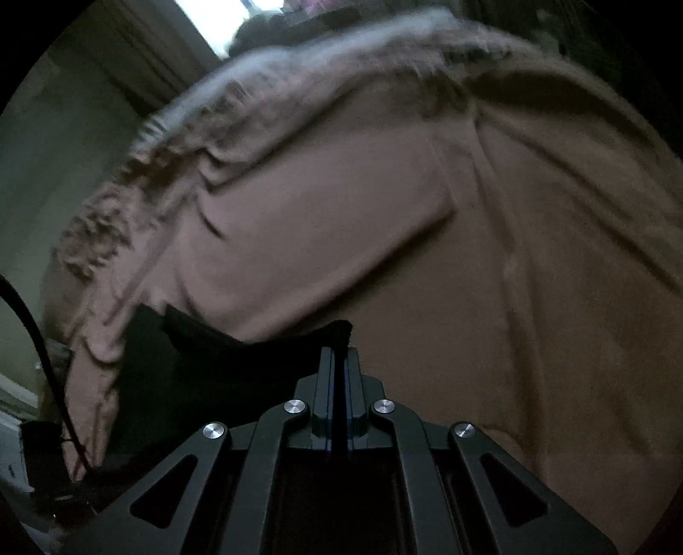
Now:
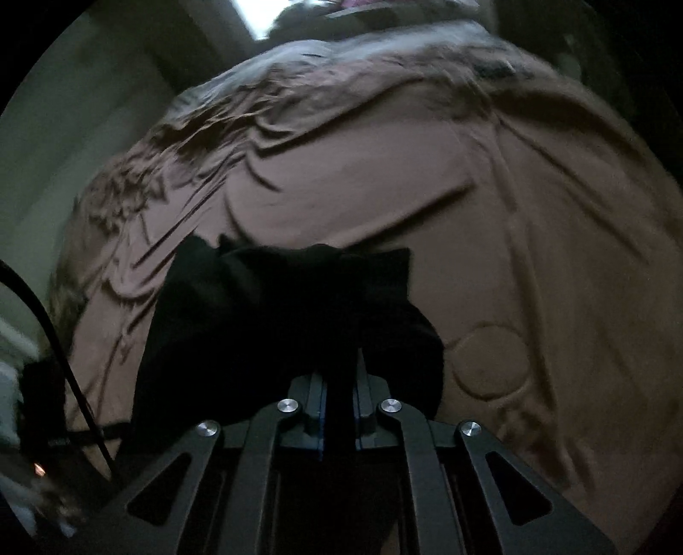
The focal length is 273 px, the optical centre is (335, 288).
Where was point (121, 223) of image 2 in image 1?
[95, 270]
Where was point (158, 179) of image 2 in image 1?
[125, 222]
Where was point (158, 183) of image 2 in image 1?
[125, 226]
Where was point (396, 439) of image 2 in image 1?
on the gripper
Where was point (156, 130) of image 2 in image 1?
[123, 165]
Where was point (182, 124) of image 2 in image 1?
[147, 157]
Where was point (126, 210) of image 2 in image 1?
[100, 255]
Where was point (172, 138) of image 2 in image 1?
[138, 173]
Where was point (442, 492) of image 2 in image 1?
on the gripper
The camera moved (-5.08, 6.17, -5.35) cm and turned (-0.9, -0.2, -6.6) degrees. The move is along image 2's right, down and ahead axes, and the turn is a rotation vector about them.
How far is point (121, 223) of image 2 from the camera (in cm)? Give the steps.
Same point in image 1: (95, 270)
Lens distortion: too large to triangulate
Depth ≈ 62.0 cm
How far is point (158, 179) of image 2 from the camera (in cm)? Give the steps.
Same point in image 1: (125, 222)
Lens distortion: too large to triangulate
Depth ≈ 64.9 cm
